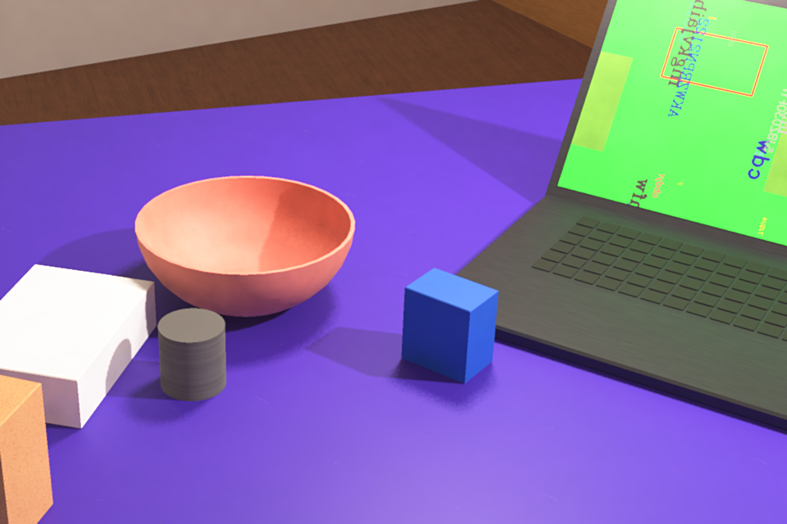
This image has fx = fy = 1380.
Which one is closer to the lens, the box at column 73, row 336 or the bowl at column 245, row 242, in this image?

The box

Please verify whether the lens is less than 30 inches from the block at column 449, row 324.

No

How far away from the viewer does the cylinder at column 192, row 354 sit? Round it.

Approximately 38 inches

